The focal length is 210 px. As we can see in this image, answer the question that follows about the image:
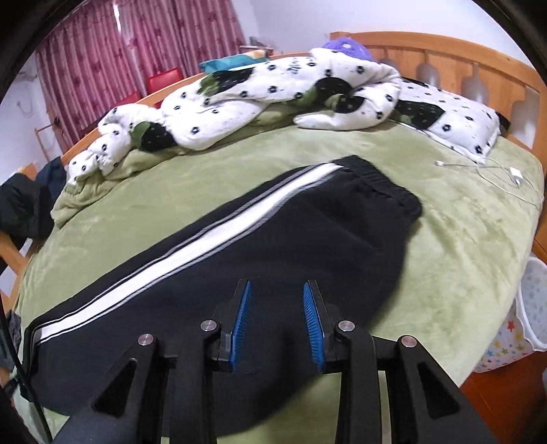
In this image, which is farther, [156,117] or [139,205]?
[156,117]

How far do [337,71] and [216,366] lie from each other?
65.6cm

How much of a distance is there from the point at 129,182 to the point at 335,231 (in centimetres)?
69.9

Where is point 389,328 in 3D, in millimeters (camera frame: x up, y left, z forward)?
(-91, -106, 165)

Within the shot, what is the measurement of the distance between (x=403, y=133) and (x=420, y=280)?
0.47 m

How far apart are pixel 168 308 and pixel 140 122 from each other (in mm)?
660

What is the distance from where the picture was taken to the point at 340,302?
17.9cm

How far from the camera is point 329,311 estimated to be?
3.55 inches

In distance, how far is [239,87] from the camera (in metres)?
0.53

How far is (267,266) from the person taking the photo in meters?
0.23

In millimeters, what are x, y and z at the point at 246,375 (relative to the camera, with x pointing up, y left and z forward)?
(-121, 26, 147)

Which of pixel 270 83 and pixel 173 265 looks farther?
pixel 270 83

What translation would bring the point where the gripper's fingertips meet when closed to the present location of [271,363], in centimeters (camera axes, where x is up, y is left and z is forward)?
(-7.4, 0.6, 2.3)

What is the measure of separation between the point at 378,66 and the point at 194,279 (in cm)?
70.5

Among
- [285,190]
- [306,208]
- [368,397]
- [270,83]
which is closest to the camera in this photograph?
[368,397]

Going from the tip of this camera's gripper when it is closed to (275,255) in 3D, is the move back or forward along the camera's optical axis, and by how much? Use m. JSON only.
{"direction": "forward", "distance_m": 0.105}

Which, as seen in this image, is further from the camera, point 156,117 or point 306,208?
point 156,117

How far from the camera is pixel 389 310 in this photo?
0.584ft

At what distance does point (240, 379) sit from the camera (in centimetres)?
14.5

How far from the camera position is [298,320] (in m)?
0.18

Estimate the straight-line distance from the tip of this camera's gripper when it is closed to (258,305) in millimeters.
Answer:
79

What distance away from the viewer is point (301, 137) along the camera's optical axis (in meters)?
0.52

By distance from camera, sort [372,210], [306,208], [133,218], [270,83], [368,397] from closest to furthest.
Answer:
[368,397], [372,210], [306,208], [133,218], [270,83]

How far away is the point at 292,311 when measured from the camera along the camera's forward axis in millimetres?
186

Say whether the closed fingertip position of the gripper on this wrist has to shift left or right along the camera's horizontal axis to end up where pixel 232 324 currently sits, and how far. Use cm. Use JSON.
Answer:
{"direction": "left", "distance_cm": 2.0}

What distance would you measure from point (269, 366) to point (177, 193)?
16.21 inches

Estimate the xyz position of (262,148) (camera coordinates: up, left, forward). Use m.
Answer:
(0.217, 0.039, 0.512)
